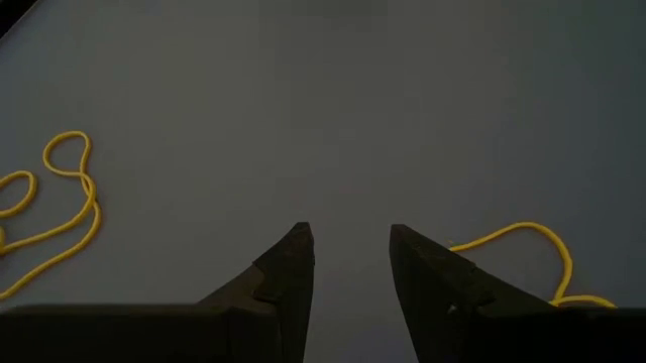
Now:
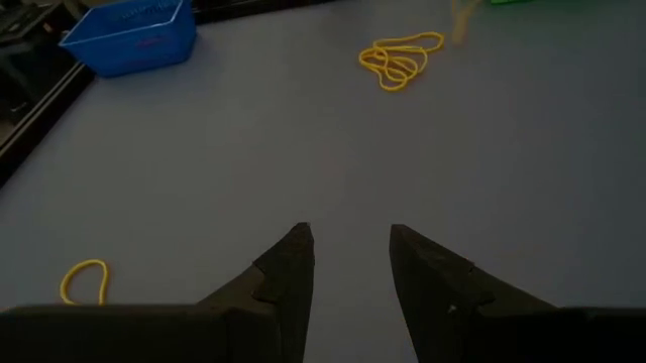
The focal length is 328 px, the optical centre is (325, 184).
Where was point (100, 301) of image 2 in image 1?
[80, 171]
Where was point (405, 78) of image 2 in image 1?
out of view
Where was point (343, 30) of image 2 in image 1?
out of view
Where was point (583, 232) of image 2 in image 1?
[590, 154]
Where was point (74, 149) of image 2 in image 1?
[61, 23]
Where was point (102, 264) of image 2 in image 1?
[84, 137]
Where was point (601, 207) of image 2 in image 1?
[616, 131]
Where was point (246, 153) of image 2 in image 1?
[243, 42]
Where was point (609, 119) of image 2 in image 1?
out of view
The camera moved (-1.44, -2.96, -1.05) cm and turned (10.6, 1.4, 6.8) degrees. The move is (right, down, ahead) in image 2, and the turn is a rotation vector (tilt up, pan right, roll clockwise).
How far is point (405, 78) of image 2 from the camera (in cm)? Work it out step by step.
Match in image 1: out of view, so can't triangulate
Depth ≈ 32.9 cm
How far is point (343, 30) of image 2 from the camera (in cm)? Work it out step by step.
Match in image 1: out of view, so can't triangulate
Depth ≈ 42.1 cm
